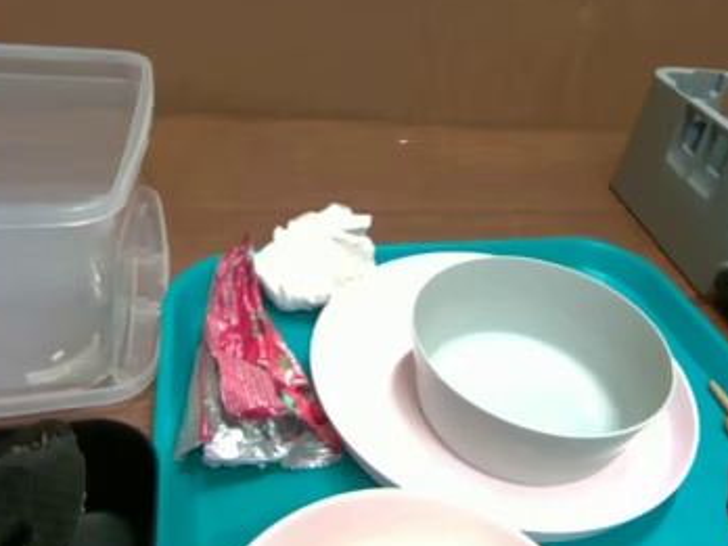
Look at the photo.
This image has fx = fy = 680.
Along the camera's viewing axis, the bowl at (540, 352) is thirty-six centimetres out.
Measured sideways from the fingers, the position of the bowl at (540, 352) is seven centimetres right.
